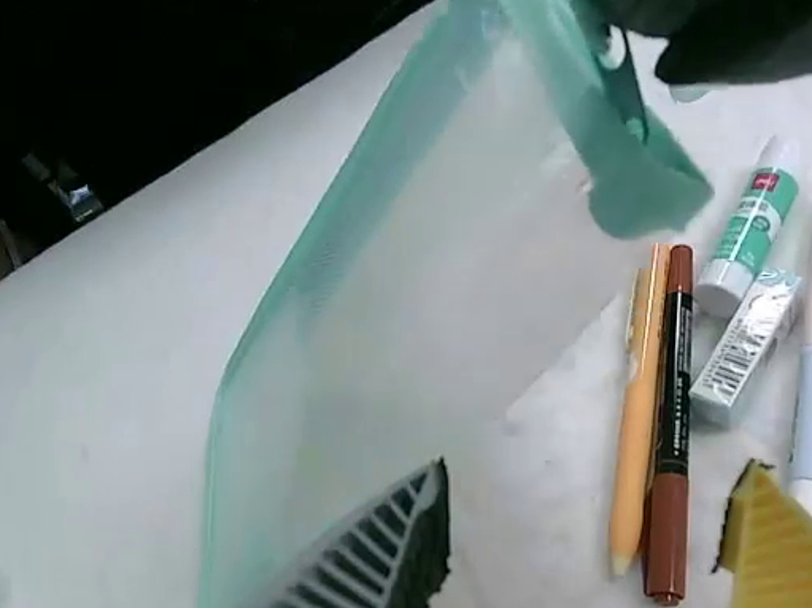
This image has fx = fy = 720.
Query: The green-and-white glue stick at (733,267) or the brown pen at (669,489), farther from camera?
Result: the green-and-white glue stick
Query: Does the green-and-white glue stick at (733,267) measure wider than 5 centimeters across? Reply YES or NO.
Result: NO
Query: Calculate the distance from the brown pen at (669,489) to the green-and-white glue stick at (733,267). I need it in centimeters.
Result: My estimate is 9.5 centimeters.
